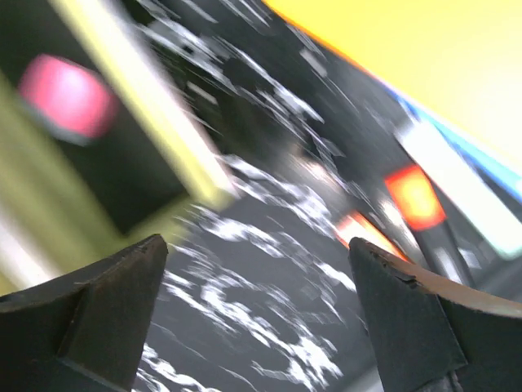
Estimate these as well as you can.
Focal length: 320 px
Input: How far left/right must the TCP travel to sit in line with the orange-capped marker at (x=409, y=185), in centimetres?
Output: 10.7 centimetres to the right.
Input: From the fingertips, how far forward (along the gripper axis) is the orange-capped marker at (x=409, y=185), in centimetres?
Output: 7.3 centimetres or so.
